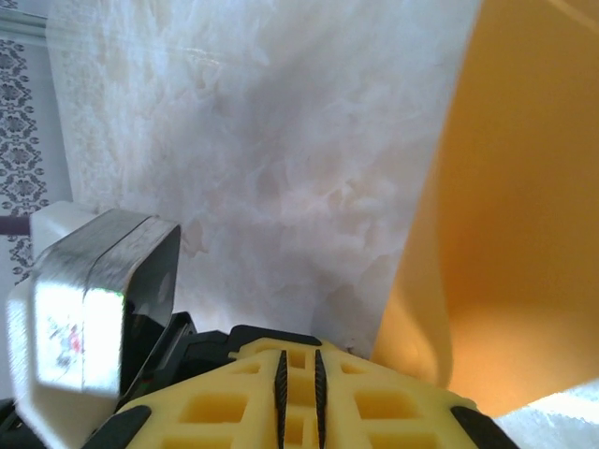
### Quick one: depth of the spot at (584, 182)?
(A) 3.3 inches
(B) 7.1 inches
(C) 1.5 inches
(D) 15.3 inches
A

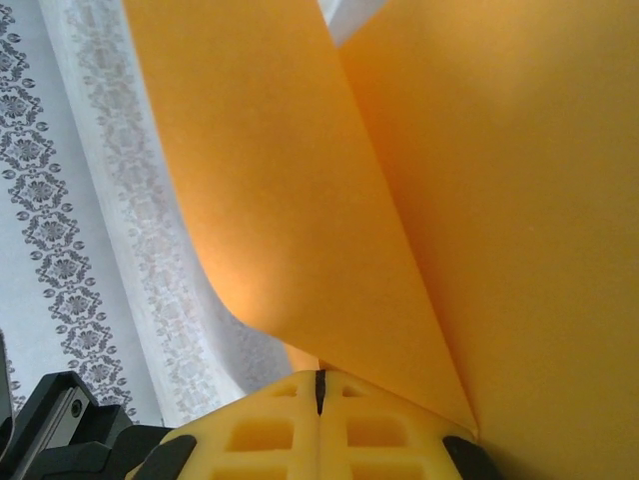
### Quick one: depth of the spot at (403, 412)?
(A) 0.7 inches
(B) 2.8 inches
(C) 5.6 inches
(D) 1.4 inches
B

